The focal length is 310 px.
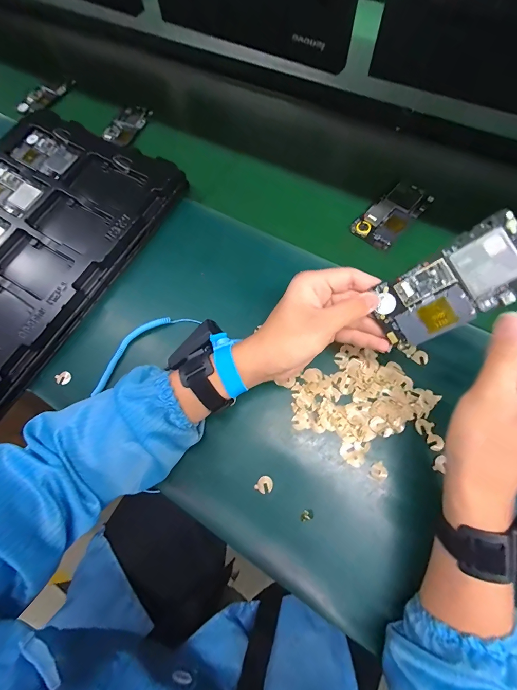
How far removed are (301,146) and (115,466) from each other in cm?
79.9

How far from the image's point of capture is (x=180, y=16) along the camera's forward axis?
56.2 cm

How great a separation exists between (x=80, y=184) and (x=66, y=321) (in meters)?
0.242

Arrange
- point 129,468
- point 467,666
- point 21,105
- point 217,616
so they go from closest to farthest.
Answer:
point 467,666 < point 129,468 < point 217,616 < point 21,105

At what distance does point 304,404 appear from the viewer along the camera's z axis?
0.363 meters

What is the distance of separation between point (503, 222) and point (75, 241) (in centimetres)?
50.4

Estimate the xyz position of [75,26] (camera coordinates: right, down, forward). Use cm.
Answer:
(-39.6, -68.8, 66.1)

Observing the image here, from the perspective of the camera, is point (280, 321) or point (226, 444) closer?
point (280, 321)

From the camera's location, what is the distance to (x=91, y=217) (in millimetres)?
456

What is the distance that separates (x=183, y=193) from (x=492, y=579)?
1.848 feet

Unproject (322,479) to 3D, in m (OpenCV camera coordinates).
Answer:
(0.071, 0.149, 0.339)

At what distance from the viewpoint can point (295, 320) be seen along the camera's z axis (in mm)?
281

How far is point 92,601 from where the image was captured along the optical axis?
0.424 metres

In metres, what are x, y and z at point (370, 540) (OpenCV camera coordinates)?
(0.115, 0.200, 0.314)

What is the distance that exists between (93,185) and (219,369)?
40.7 centimetres

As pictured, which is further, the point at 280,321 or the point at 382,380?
the point at 382,380

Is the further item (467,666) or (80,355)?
(80,355)

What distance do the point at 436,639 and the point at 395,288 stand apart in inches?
11.35

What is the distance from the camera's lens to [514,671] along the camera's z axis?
21.3 centimetres

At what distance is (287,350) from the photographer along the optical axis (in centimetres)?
28.4

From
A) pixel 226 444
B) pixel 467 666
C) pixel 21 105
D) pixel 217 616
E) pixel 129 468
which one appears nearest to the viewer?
pixel 467 666

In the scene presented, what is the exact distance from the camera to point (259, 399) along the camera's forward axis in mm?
368

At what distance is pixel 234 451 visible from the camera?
35.2cm
